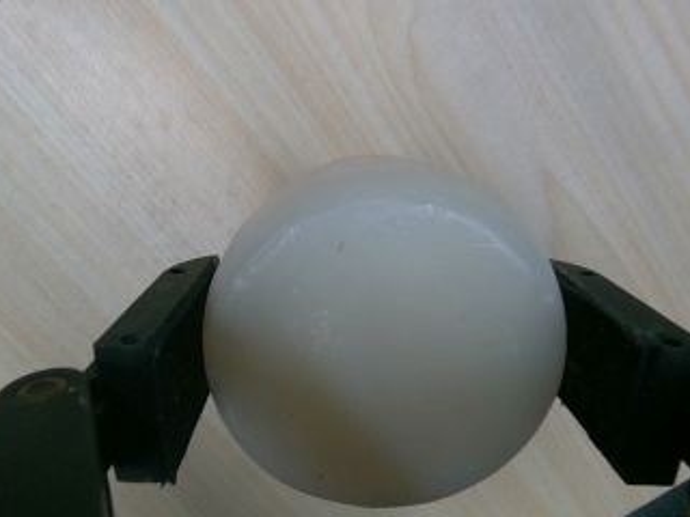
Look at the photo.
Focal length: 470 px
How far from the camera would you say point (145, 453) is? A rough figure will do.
~7 centimeters.

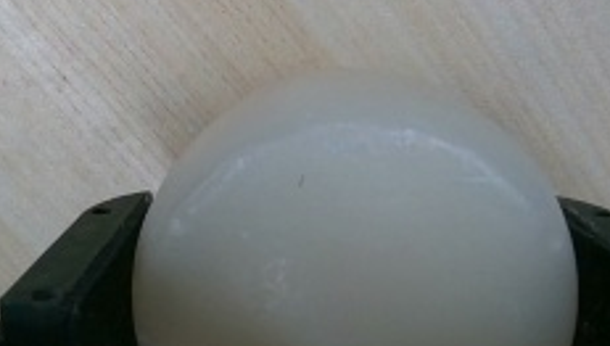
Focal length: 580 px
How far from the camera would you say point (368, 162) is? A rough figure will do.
~7 centimeters.

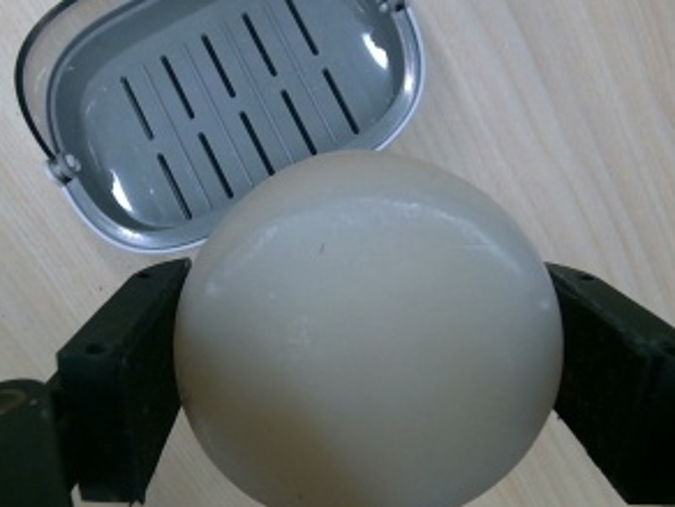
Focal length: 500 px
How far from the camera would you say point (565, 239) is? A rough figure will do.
~24 centimeters.

